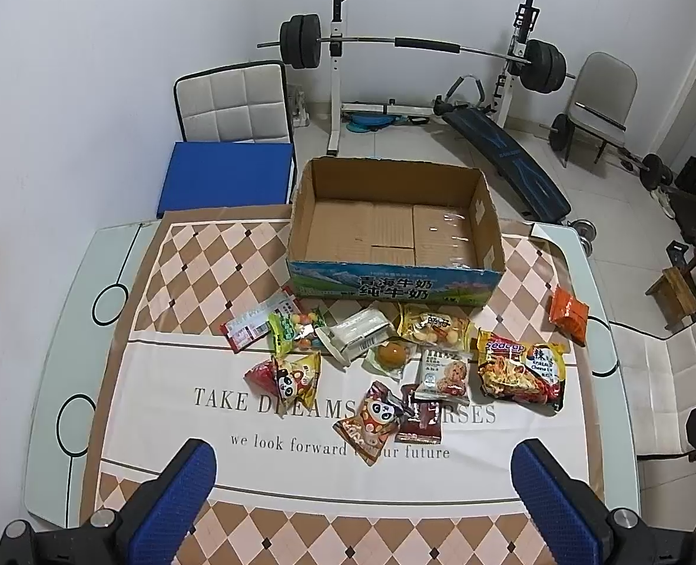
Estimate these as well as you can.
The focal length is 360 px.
### How far away from the viewer does the counter seen at (x=63, y=359) sit (metres)? Number only.
0.563

### Is the gap between the camera and the empty cardboard box seen at (x=395, y=231) smaller than 2 m? (Y/N)
Y

### Compute the norm of the vector from the counter seen at (x=63, y=359) to the point at (x=570, y=369). (in metres) Number only.
0.980

### Using depth, how far is the point at (x=568, y=455) from the point at (x=166, y=276) (metres)? Number only.
0.798

### If I'm looking through this camera, how far away is the point at (x=255, y=340) (metres)? Number only.
0.574

